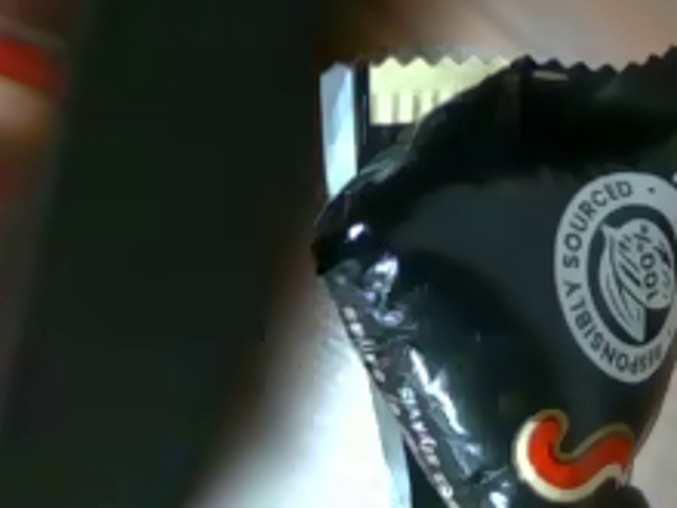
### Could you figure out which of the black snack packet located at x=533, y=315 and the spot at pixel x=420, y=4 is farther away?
spot at pixel x=420, y=4

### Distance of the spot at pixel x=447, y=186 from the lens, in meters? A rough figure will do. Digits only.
0.08

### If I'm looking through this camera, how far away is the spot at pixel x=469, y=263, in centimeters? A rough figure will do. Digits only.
8

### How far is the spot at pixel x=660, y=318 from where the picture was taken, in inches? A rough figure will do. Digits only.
3

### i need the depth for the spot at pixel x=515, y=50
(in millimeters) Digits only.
219

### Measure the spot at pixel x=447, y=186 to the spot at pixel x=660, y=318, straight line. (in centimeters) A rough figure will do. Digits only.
2

